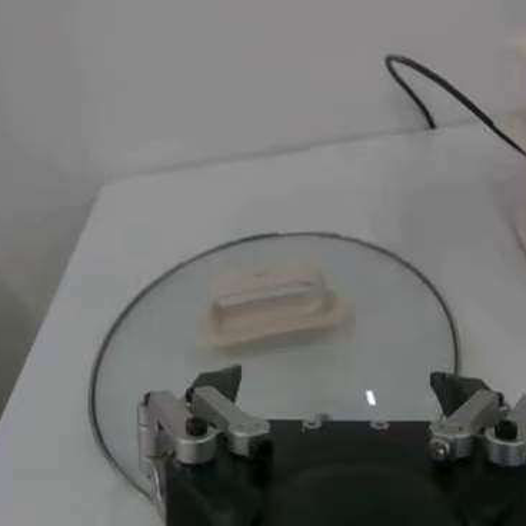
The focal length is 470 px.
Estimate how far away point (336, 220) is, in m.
0.495
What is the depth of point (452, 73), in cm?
61.0
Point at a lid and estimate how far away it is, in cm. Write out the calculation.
Location: (305, 308)
Edge pixels: (91, 389), (443, 303)
Size in pixels = sqrt((443 - 91)**2 + (389 - 303)**2) = 362 px
Physical size ~ 28.0 cm
Depth = focal length * physical size / size in pixels = 470 * 28.0 / 362 = 36.4 cm
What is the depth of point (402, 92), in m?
0.617
